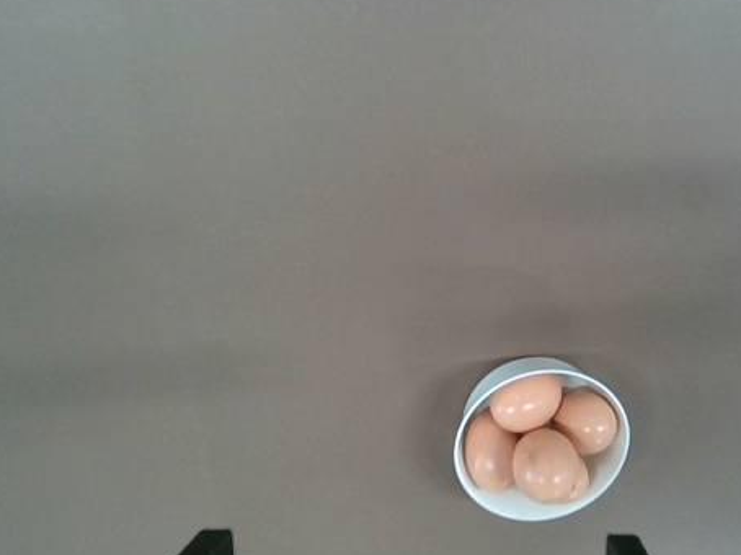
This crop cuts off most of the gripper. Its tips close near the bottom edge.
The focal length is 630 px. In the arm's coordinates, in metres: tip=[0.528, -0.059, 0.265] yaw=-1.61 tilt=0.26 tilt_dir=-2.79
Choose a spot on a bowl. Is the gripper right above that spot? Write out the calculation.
Bowl: pixel (503, 500)
Spot straight below the gripper: (404, 270)
Offset right in the image ~ 0.059 m
Offset up in the image ~ -0.153 m
Image right, in the arm's axes = (cos(yaw), sin(yaw)) = (cos(-1.61), sin(-1.61)) = (-0.039, -0.999)
Image up, in the arm's axes = (-sin(yaw), cos(yaw)) = (0.999, -0.039)
Move = offset right * image right + offset up * image up = 0.059 * (-0.039, -0.999) + (-0.153) * (0.999, -0.039) = (-0.155, -0.053) m
Goal = tip + move = (0.528, -0.059) + (-0.155, -0.053) = (0.373, -0.112) m
Distance to move = sqrt((-0.155)**2 + (-0.053)**2) = 0.164 m
Lined up (within 0.02 m)? 0.164 >= 0.02, so no
